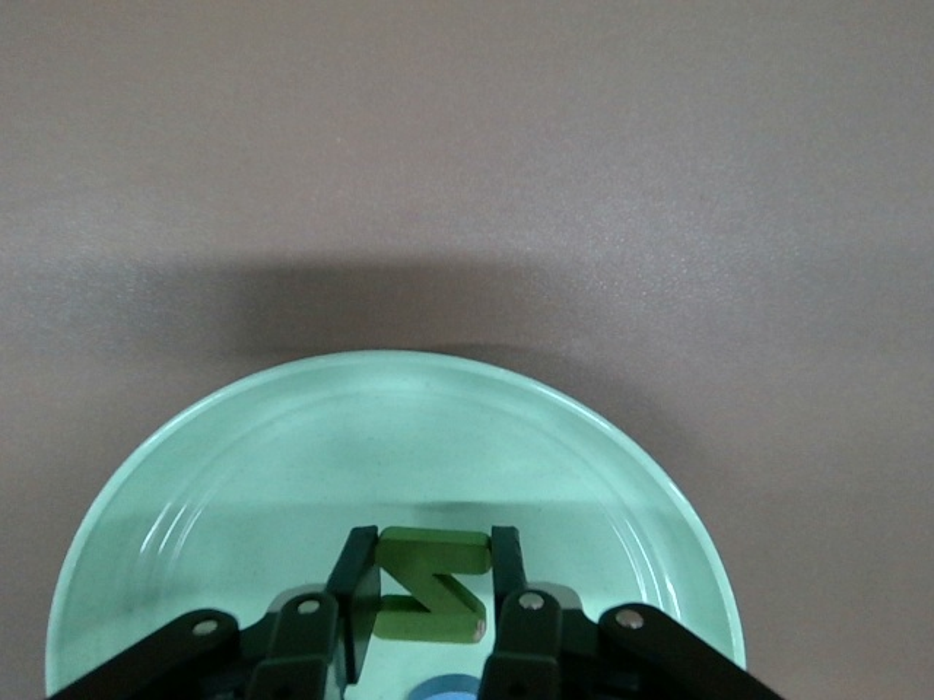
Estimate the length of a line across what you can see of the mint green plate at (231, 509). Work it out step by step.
True size ≈ 16.5 cm
Edges: (80, 527), (687, 502)
Size in the image = √((687 - 80)² + (527 - 502)²) = 608 px
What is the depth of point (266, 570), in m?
0.177
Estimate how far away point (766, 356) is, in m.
0.169
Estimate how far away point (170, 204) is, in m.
0.170
